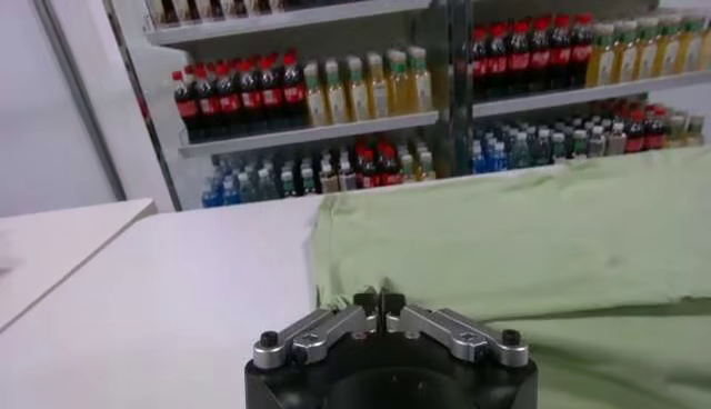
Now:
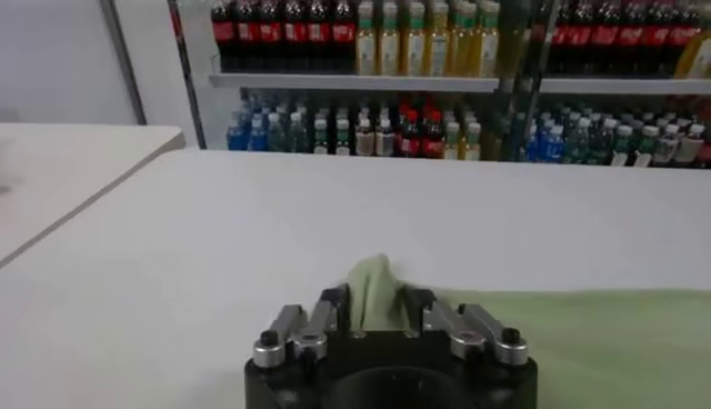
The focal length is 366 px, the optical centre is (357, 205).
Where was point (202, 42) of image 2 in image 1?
[170, 121]
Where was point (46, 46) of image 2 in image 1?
[24, 142]
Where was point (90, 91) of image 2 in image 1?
[69, 178]
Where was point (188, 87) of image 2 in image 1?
[160, 161]
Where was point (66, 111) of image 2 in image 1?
[45, 200]
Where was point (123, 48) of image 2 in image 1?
[98, 134]
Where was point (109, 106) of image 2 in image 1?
[88, 189]
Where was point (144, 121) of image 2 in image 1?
[124, 197]
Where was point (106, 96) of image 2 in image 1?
[84, 180]
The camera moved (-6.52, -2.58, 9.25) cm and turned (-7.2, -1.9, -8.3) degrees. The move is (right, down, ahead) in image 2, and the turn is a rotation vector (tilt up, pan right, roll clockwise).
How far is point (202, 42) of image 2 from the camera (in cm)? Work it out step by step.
Match in image 1: (170, 121)
Lens distortion: small
With the camera's turn undone = (170, 121) rotated by (7.2, 1.9, 8.3) degrees = (195, 46)
Disparity in x = 195 − 202 = -7 px, too small to triangulate
Depth by eye ≈ 108.0 cm
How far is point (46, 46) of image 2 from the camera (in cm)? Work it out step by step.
Match in image 1: (24, 142)
Lens distortion: small
With the camera's turn undone = (24, 142) rotated by (7.2, 1.9, 8.3) degrees = (49, 48)
Disparity in x = 49 − 46 = 3 px, too small to triangulate
Depth by eye ≈ 171.9 cm
